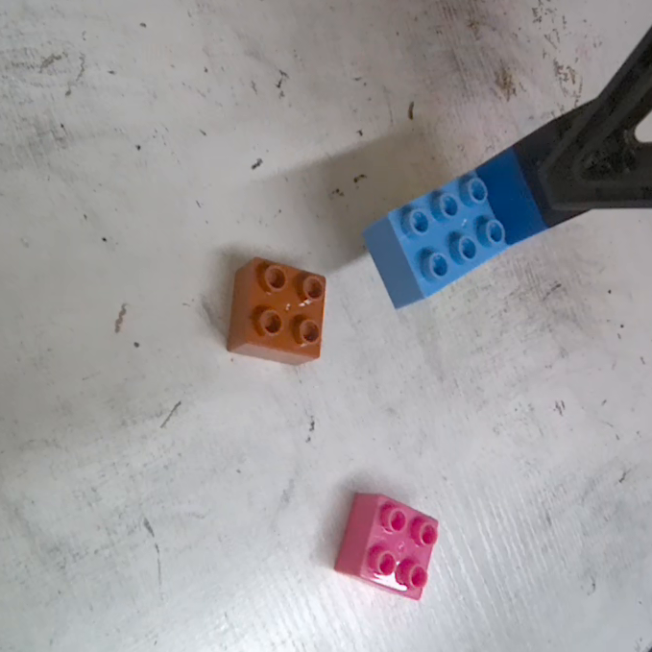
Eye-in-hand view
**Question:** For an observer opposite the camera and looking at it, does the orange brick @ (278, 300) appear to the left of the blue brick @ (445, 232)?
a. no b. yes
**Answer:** a.

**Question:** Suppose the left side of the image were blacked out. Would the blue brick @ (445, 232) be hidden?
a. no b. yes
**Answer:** a.

